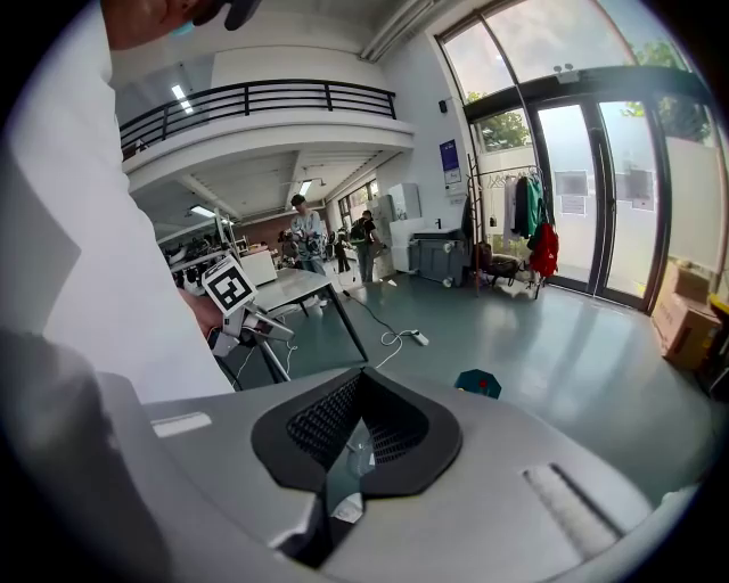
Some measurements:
depth from camera for the spot at pixel (365, 353)
130 cm.

What's the distance to the spot at pixel (343, 199) from the camera position?
457 cm.

How far is the spot at pixel (371, 125) from me, looking through this camera?
206 cm.

